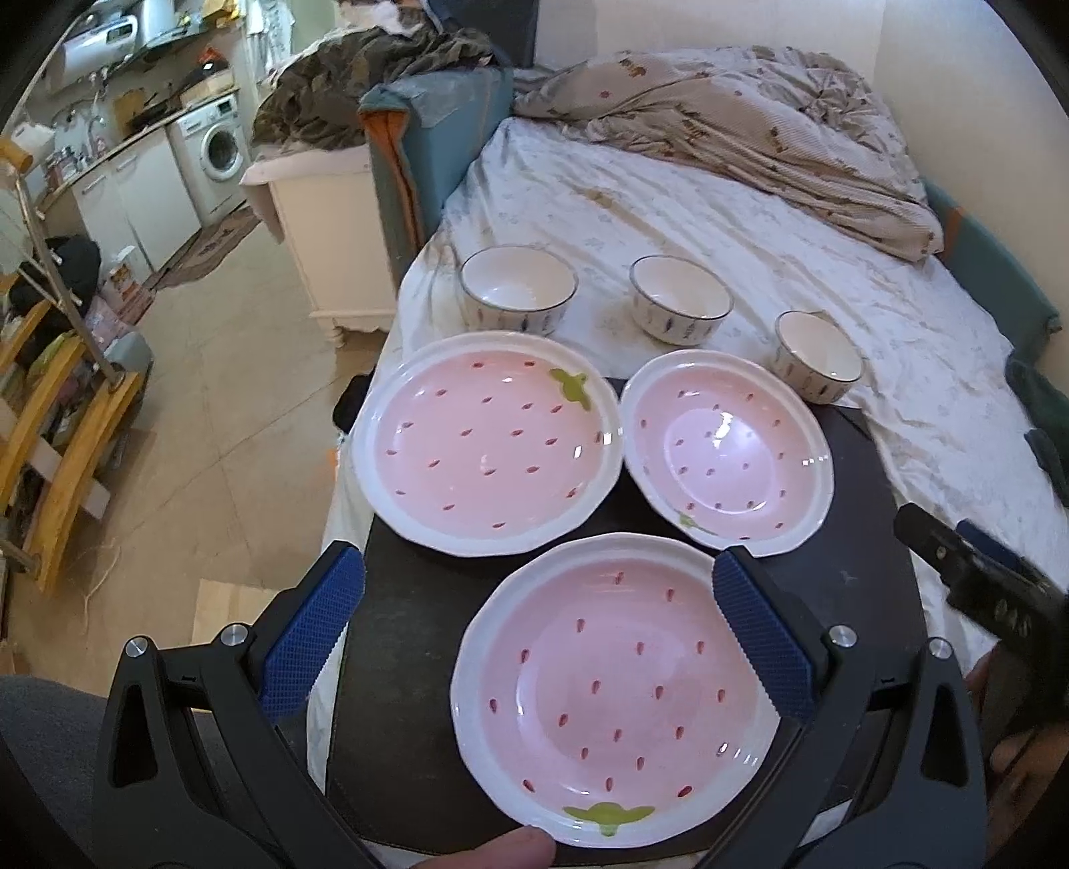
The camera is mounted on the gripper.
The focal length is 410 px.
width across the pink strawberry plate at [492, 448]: 19 centimetres
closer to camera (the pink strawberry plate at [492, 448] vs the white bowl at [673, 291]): the pink strawberry plate
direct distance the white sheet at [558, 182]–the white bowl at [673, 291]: 35 centimetres
